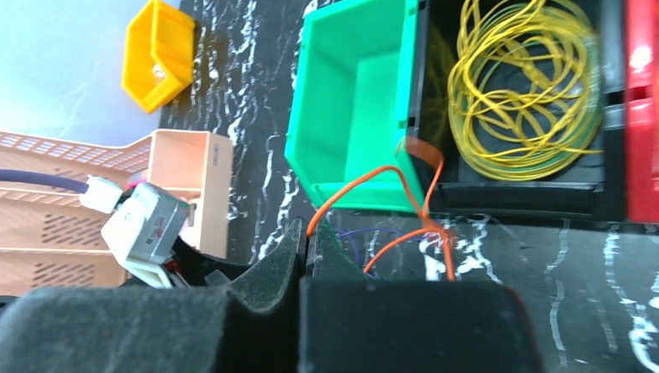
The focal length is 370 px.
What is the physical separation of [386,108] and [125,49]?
0.57 meters

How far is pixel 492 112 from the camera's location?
0.958ft

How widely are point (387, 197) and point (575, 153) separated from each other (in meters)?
0.14

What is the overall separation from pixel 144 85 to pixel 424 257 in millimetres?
617

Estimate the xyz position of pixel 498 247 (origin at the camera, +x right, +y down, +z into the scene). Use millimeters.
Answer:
(128, 46, 277)

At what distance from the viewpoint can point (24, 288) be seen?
0.56m

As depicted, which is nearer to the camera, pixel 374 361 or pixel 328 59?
pixel 374 361

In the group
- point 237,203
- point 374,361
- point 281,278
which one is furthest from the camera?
point 237,203

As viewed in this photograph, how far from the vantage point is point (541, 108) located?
266mm

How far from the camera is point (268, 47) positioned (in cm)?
52.1

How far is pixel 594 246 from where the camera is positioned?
0.24m

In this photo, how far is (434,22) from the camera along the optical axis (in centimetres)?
26.7

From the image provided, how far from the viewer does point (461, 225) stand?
11.74 inches

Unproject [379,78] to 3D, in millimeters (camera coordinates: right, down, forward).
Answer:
(51, -111, 377)

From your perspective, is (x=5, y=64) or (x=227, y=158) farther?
(x=5, y=64)

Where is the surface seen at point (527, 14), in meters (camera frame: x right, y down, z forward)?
(0.131, -0.114, 0.241)

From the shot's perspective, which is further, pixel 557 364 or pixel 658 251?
pixel 557 364

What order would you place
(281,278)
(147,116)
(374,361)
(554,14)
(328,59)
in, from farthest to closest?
(147,116)
(328,59)
(554,14)
(281,278)
(374,361)

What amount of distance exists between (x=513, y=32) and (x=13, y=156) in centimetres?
69.9

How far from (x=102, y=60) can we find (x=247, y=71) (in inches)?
13.38

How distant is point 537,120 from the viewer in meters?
0.27

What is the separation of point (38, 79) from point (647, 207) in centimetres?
79.9

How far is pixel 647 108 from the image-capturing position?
0.561 ft
